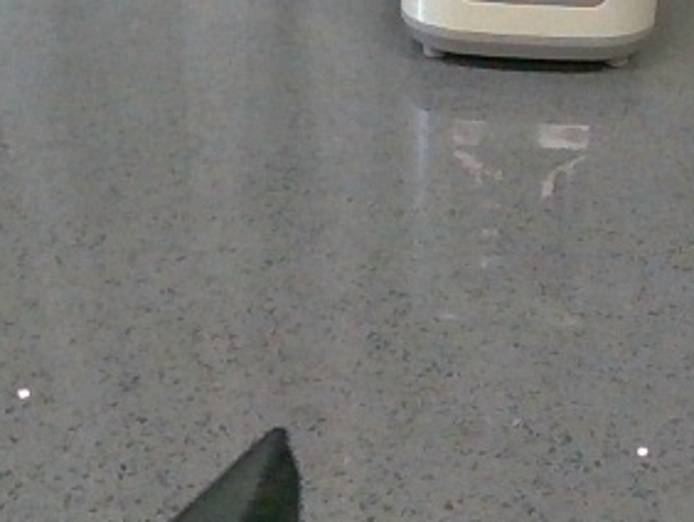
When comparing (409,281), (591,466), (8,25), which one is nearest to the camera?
(591,466)

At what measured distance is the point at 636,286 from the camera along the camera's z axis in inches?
15.01

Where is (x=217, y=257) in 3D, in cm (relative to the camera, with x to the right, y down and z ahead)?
(-5.1, -0.2, 41.4)

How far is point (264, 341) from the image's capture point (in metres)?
0.362

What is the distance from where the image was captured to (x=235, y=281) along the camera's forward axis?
1.304ft

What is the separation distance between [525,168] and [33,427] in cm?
25.2

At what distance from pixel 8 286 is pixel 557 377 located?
0.215 m

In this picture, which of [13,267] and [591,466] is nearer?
[591,466]

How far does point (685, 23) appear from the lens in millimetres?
648

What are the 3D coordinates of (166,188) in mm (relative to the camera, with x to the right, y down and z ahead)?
(-81, -33, 467)

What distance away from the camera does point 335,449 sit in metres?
0.312

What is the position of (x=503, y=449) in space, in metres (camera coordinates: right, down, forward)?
(0.049, 0.059, 0.306)

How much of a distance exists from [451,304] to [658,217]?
0.116 m

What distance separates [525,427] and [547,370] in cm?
3.1

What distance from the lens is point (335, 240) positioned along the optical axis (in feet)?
1.383

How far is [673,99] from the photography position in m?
0.535

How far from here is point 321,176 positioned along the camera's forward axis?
471mm

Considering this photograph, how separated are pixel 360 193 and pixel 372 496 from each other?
19.0 cm

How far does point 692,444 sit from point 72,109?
14.96 inches

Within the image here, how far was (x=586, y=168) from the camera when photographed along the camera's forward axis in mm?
468

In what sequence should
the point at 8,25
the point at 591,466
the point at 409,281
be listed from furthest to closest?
the point at 8,25
the point at 409,281
the point at 591,466

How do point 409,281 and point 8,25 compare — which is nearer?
point 409,281

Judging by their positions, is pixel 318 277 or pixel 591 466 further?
pixel 318 277
